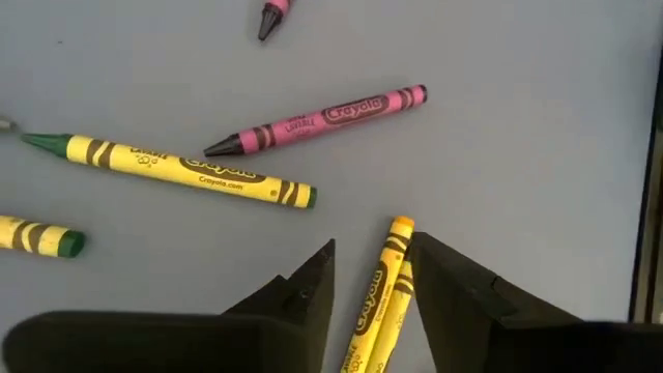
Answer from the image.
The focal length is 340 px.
what's the real distance the point at (149, 98) to the yellow crayon at pixel (378, 300)
A) 11.0 centimeters
B) 7.0 centimeters

A

How far is the point at (449, 344) from where the picture was taken?
A) 12.9 centimeters
B) 7.6 centimeters

B

Please determine how far apart the pink crayon at pixel (322, 118) and the point at (449, 344) are.
A) 16.8 centimeters
B) 8.6 centimeters
C) 32.8 centimeters

B

distance from camera to the pink crayon at pixel (322, 118)?
A) 19.5 centimeters
B) 12.7 centimeters

B

I wonder if the point at (413, 336) is further away from the camera than the point at (554, 150).
A) Yes
B) No

B

